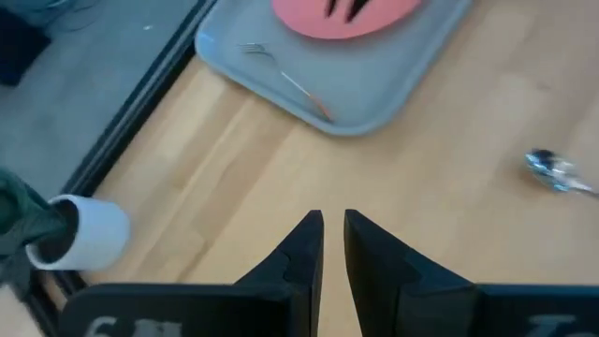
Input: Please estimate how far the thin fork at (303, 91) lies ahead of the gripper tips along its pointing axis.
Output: 0.341 m in the pointing direction.
